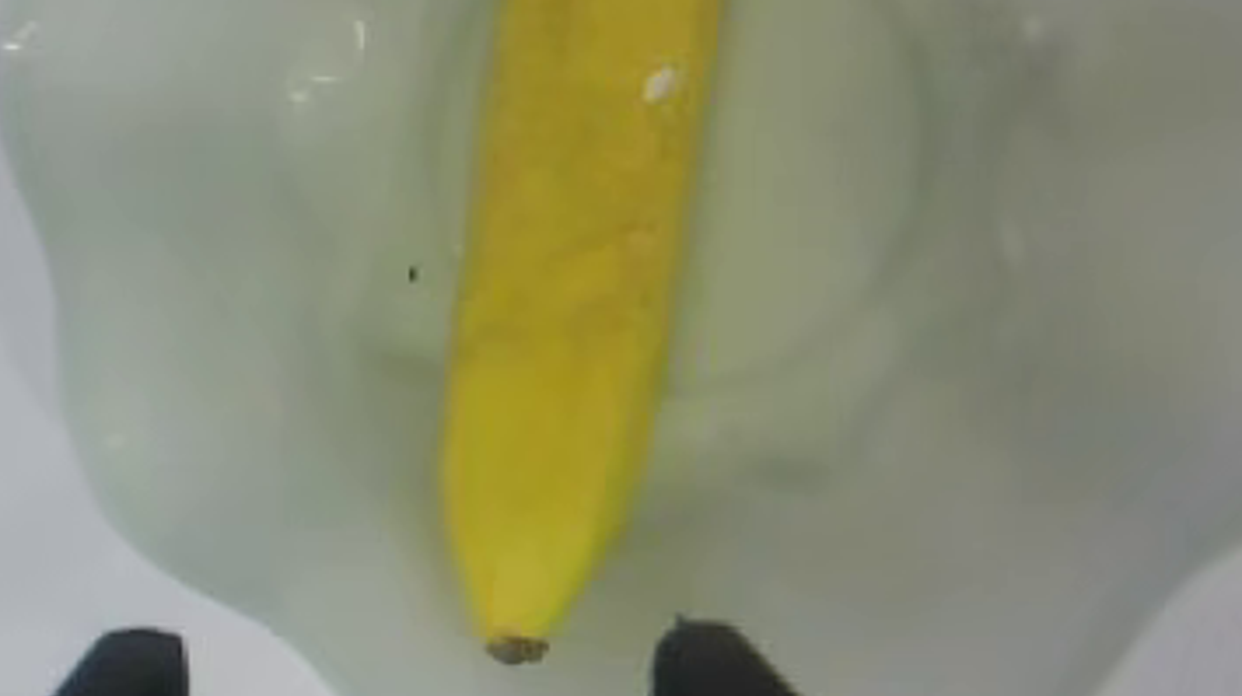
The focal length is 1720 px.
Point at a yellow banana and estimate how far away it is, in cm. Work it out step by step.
Location: (596, 117)
Opposite edges: (492, 75), (707, 101)
Apparent span = sqrt((707 - 492)**2 + (101 - 75)**2) = 217 px
True span ~ 3.7 cm
Depth = focal length * true span / apparent span = 1720 * 3.7 / 217 = 29.3 cm
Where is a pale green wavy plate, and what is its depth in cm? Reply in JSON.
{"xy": [1082, 215], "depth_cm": 29.3}
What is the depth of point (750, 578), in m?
0.294
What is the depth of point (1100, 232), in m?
0.290
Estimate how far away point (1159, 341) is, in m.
0.276
